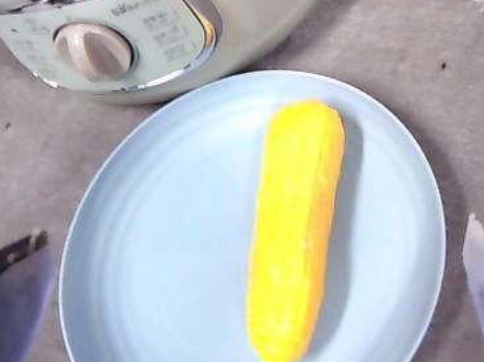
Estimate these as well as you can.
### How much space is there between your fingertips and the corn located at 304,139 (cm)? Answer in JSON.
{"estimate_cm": 16.6}

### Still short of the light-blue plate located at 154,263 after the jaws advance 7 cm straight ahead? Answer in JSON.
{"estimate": true}

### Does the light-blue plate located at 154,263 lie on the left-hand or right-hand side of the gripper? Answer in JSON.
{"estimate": "left"}

